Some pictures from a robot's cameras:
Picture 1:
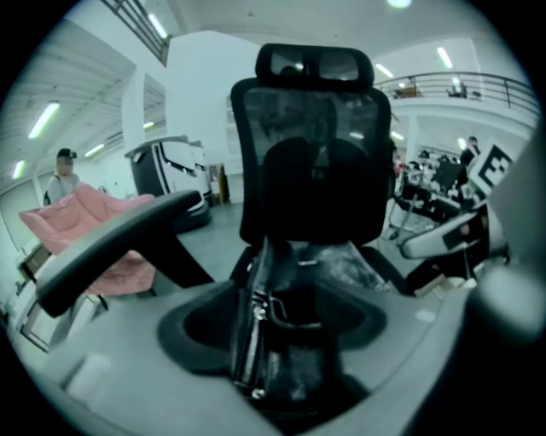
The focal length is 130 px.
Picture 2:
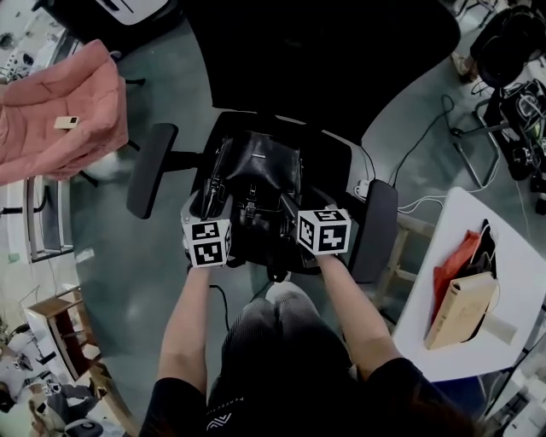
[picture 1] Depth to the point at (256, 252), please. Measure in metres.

Roughly 0.385 metres from the viewpoint.

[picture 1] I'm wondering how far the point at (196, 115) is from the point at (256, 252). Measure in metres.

About 2.493 metres apart.

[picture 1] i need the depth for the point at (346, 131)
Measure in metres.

About 0.301 metres.

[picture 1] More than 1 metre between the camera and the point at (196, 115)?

yep

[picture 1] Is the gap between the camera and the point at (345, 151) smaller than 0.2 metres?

nope

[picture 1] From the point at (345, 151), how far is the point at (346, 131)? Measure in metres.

About 0.064 metres, straight-line.

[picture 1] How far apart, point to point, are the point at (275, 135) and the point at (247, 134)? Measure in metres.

Somewhere around 0.081 metres.

